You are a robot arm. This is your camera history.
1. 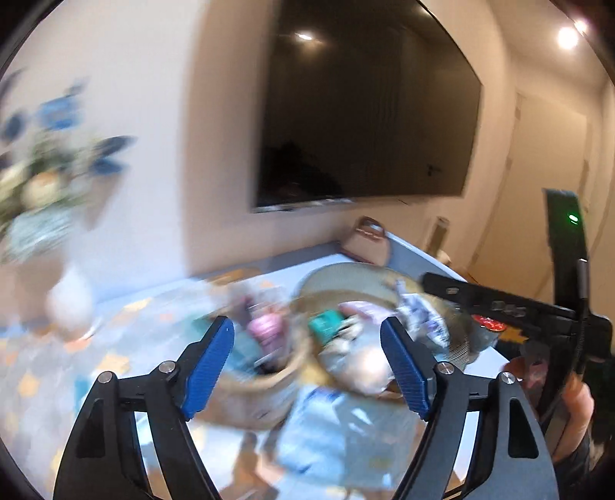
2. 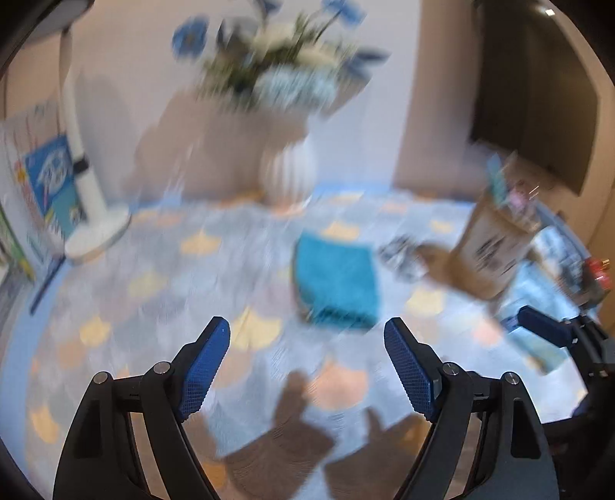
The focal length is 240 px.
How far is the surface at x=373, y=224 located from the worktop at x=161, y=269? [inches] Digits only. 12.1
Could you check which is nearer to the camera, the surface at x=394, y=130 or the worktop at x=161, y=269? worktop at x=161, y=269
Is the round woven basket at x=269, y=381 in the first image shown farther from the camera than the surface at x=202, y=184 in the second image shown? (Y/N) N.
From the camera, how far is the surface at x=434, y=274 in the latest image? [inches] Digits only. 11.1
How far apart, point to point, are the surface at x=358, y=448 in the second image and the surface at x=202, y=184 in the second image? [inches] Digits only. 17.9
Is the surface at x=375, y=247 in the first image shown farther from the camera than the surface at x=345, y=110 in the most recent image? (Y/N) Y.
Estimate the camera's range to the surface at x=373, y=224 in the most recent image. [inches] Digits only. 14.0
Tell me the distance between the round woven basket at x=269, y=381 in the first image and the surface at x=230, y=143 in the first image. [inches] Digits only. 14.2
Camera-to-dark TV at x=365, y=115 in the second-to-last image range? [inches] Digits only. 14.5
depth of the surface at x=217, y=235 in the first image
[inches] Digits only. 17.0
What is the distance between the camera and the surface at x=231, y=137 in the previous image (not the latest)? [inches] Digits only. 13.8
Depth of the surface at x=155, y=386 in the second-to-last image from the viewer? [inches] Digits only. 2.3
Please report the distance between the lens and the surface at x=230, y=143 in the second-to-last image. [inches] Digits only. 14.0
